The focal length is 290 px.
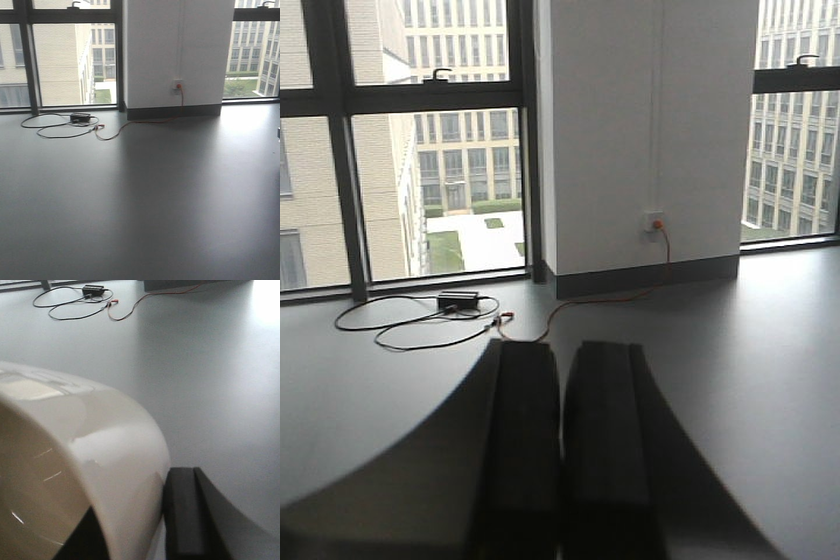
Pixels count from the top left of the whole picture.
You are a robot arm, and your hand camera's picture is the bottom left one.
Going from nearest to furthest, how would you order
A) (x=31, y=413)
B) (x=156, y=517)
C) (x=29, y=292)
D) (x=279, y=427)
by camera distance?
(x=31, y=413), (x=156, y=517), (x=279, y=427), (x=29, y=292)

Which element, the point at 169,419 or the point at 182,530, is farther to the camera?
the point at 169,419

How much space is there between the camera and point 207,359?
1657 mm

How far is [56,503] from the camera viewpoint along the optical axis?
0.16 m

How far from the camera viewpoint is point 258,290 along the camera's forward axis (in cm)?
206.0

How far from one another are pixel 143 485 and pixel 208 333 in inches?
73.53

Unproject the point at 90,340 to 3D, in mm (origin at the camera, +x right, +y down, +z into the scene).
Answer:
(-339, -545, 1972)

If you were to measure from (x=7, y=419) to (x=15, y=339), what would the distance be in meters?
2.22

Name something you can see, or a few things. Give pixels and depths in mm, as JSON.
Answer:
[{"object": "cream-white glossy plastic bin", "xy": [83, 431], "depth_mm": 79}]

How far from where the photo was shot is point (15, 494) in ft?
0.53

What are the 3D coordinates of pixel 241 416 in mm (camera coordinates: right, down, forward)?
(485, -16, 1358)

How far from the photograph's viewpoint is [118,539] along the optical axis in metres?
0.07

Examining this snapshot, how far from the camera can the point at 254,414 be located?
1.35 meters

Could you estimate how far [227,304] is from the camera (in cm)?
199.5

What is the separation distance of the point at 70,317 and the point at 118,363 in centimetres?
75.2

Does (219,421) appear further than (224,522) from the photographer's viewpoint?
Yes

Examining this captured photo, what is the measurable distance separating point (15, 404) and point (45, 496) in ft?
0.33

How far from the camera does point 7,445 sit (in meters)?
0.16
